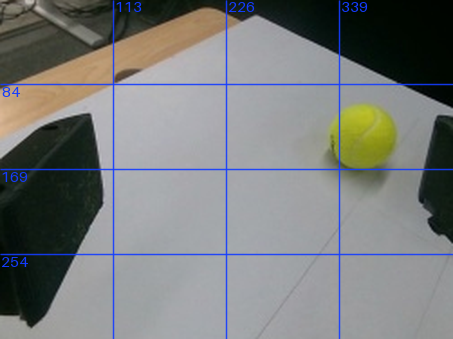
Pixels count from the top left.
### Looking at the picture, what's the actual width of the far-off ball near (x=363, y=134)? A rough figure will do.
Approximately 6 cm

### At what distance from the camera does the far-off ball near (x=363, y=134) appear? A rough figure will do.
Approximately 37 cm

